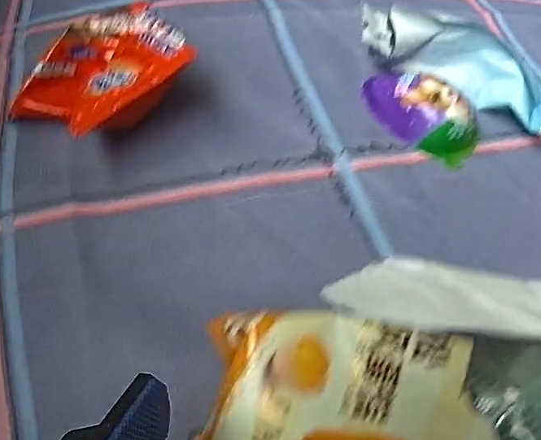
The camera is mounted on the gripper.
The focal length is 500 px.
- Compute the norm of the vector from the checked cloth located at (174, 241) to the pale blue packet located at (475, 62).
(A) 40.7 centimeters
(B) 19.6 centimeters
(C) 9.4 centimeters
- (B) 19.6 centimeters
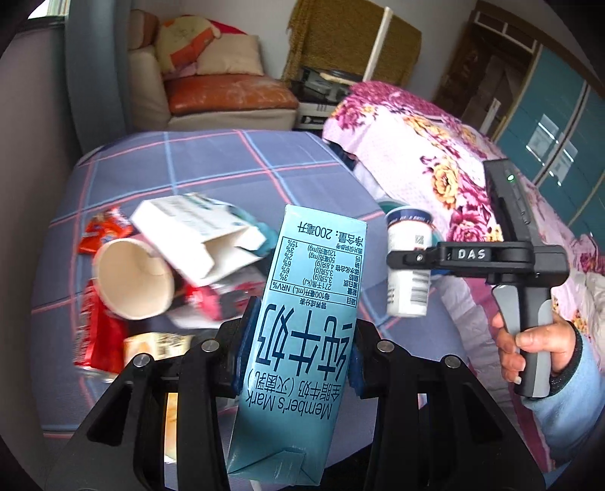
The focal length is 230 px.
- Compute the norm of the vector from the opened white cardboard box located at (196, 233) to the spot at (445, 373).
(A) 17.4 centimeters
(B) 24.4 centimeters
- (A) 17.4 centimeters
